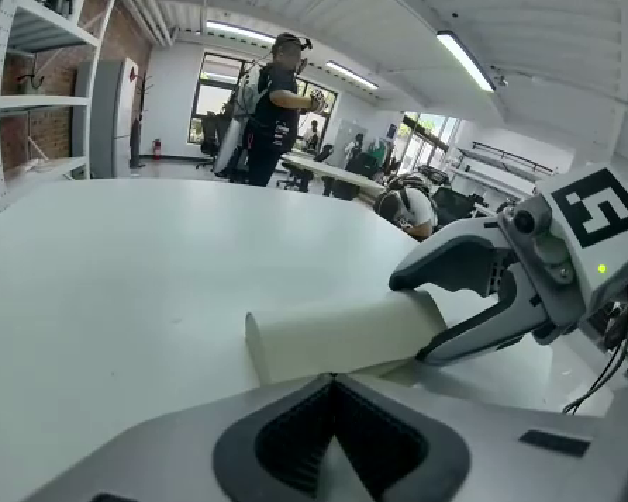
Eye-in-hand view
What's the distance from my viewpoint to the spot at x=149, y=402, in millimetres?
Somewhere near 84 millimetres.

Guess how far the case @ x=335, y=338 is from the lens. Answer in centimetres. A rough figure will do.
It's 12 centimetres away.

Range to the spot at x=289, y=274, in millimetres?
That's 224 millimetres.

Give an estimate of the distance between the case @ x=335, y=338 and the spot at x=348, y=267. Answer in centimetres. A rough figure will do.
The distance is about 15 centimetres.

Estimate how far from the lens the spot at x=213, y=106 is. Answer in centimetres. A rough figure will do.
It's 438 centimetres away.

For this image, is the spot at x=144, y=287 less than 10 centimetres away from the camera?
no

